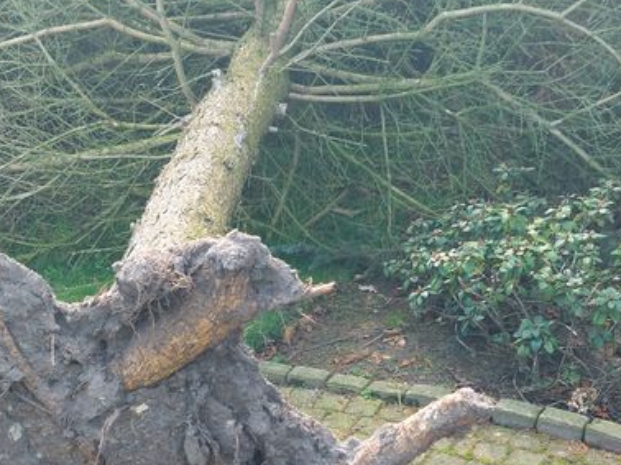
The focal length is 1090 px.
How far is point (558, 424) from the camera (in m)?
5.21
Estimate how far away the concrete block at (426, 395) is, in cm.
545.3
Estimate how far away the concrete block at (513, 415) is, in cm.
531.6
